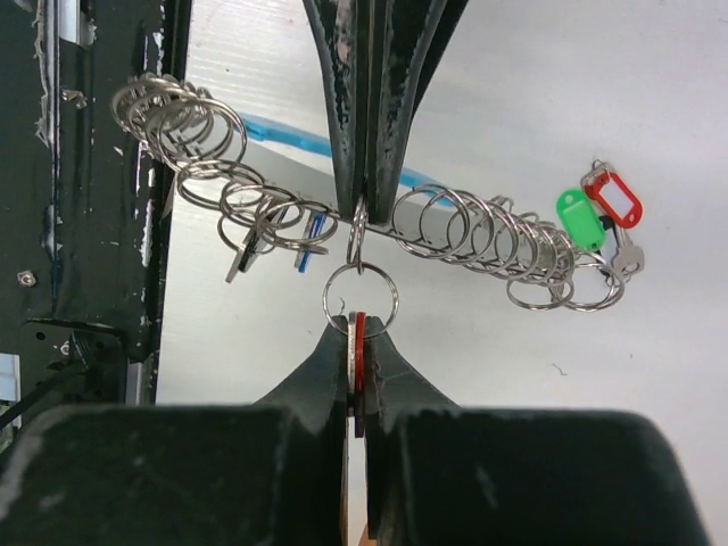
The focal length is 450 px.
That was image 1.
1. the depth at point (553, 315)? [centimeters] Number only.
33.7
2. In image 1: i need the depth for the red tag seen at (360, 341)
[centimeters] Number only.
11.6
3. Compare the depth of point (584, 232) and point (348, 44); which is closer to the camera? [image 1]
point (348, 44)
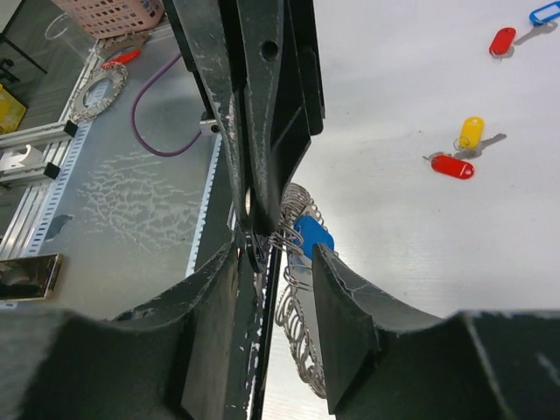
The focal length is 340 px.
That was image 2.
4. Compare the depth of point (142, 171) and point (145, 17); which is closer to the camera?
point (142, 171)
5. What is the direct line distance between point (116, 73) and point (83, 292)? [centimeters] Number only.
50.5
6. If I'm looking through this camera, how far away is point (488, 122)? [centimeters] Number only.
42.0
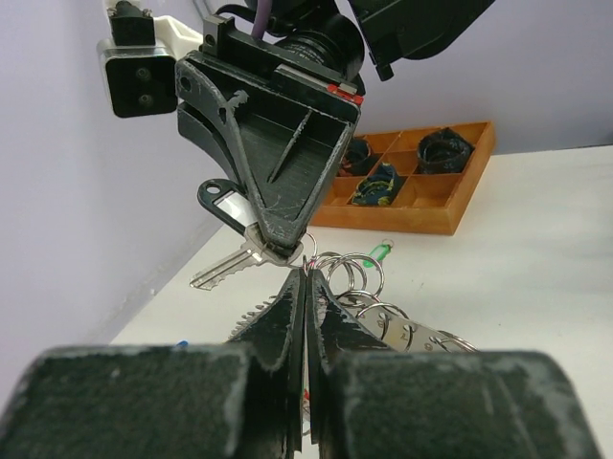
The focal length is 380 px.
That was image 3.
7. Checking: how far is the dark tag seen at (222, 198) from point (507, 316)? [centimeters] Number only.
36.2
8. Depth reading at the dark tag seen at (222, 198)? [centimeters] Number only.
17.2
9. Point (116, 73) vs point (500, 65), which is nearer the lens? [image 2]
point (500, 65)
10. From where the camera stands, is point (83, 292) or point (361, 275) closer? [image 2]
point (361, 275)
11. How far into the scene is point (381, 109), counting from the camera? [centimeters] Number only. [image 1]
8.8
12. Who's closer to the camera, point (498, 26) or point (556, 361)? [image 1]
point (498, 26)
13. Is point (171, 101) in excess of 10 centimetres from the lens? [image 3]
Yes.
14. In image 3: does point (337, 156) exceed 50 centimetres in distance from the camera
No.
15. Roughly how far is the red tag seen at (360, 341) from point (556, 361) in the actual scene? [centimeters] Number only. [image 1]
28.3
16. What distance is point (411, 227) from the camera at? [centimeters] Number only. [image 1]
30.8
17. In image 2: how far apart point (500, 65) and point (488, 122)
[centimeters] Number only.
9.2
